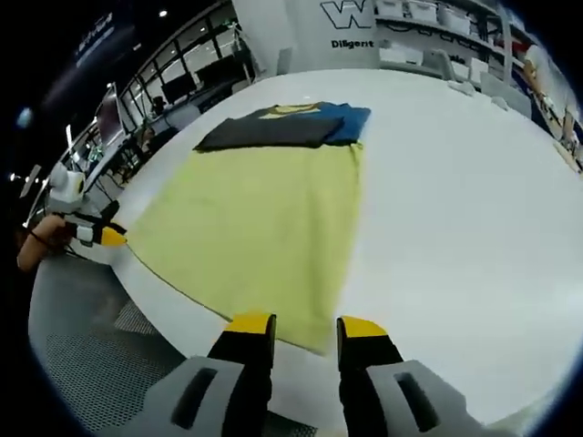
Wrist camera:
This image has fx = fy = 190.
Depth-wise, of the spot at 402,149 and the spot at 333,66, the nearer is the spot at 402,149.
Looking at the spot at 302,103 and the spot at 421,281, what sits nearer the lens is the spot at 421,281.
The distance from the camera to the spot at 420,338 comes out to 99 millimeters.
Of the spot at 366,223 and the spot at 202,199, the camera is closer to the spot at 366,223.
